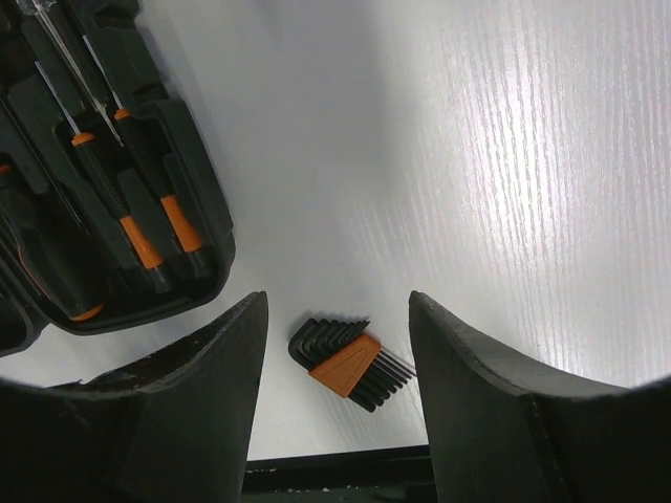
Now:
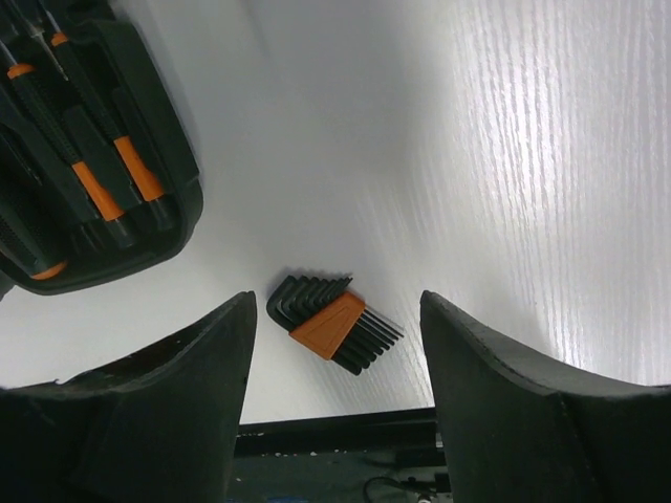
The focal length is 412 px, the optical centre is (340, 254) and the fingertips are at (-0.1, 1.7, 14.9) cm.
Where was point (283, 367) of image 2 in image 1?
[301, 405]
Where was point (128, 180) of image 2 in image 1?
[170, 233]
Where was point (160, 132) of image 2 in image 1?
[205, 193]
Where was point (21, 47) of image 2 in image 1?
[85, 119]
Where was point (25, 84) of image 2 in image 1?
[86, 150]
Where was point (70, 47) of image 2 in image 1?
[131, 121]
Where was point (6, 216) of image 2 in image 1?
[54, 263]
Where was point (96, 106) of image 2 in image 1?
[148, 169]
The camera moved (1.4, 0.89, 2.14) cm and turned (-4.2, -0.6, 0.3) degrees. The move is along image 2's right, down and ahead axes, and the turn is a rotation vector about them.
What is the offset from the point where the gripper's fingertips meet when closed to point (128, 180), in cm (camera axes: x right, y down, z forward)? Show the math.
Match in image 1: (170, 233)
Lens distortion: small
Corrected for the turn = (170, 233) rotated by (4.2, 0.6, -0.3) degrees = (174, 204)
Parallax in x = 174 - 128 = 46 px
Pixels from centre = 174 - 340 = -166 px
Depth = (focal length · move right - pixels from centre · move ahead) / parallax = (412 · 1.4 - (-166) · 2.14) / 46 = (576.8 - (-355.24)) / 46 = 932.04 / 46 = 20.3 cm
Right of the camera ≈ -10.6 cm
Down from the camera ≈ -3.7 cm
From the fingertips = (right, down, depth) - fingertips = (-10.6, -3.7, 20.3) - (-0.1, 1.7, 14.9) = (-10.5, -5.4, 5.4) cm
Would the fingertips close on that exact spot? no
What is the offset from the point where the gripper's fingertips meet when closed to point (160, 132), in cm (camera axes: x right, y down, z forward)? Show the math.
Match in image 1: (205, 193)
Lens distortion: small
Corrected for the turn = (205, 193) rotated by (4.2, 0.6, -0.3) degrees = (208, 163)
Parallax in x = 208 - 160 = 48 px
Pixels from centre = 208 - 340 = -132 px
Depth = (focal length · move right - pixels from centre · move ahead) / parallax = (412 · 1.4 - (-132) · 2.14) / 48 = (576.8 - (-282.48)) / 48 = 859.28 / 48 = 17.9 cm
Right of the camera = (x - centre x) · depth / focal length = (160 - 340) · 17.9 / 412 = -7.8 cm
Down from the camera = (y - centre y) · depth / focal length = (132 - 254) · 17.9 / 412 = -5.3 cm
From the fingertips = (right, down, depth) - fingertips = (-7.8, -5.3, 17.9) - (-0.1, 1.7, 14.9) = (-7.7, -7.0, 3.0) cm
Would the fingertips close on that exact spot? no
